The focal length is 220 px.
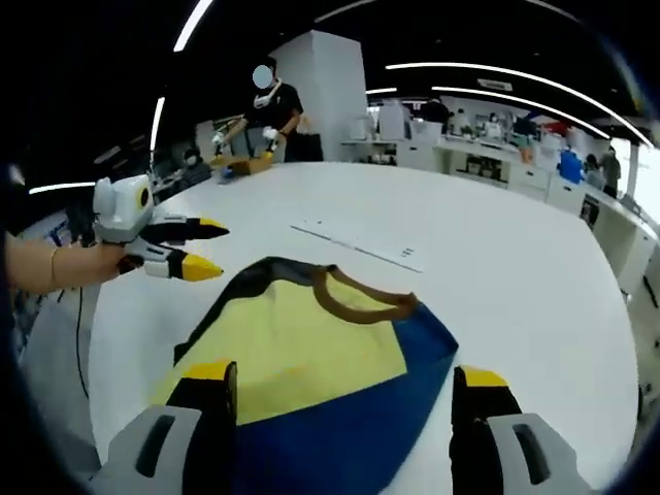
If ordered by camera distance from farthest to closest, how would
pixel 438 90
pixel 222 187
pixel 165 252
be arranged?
pixel 438 90, pixel 222 187, pixel 165 252

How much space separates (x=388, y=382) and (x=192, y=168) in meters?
3.170

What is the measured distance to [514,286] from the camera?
239mm

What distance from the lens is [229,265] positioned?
36.5 centimetres

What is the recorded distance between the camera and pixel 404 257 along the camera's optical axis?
326 millimetres

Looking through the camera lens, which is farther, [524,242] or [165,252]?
[524,242]

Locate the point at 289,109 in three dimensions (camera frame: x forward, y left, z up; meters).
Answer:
(1.201, 0.347, 1.059)

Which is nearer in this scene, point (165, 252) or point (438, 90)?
point (165, 252)

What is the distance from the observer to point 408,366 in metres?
0.178

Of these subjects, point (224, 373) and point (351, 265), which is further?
point (351, 265)

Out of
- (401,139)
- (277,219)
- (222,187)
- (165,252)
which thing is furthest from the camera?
(401,139)

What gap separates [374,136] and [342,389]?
271.7cm

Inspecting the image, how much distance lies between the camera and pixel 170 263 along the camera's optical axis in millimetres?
178

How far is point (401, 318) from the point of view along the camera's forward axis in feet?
0.746

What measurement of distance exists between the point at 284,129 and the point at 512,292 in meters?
1.483

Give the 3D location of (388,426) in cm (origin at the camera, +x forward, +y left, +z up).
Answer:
(13.5, -3.8, -12.8)

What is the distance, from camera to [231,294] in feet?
0.893

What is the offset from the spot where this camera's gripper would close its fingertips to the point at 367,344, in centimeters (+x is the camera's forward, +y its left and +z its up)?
(7.5, -1.6, -2.3)

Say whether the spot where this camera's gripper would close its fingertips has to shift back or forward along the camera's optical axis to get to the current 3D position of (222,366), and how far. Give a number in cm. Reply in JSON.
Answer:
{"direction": "back", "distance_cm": 4.4}

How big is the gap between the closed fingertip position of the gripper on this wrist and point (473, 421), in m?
0.084

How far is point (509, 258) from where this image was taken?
28.9 cm

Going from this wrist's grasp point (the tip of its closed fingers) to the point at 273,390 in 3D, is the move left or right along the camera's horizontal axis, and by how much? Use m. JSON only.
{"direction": "left", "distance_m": 0.068}

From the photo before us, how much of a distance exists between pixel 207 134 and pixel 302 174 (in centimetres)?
534.6

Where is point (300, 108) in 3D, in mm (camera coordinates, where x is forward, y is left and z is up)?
(1254, 280, 1106)

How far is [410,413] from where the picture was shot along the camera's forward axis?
142mm

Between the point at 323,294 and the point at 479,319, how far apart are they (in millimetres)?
193

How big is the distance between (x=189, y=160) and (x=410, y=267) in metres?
3.228
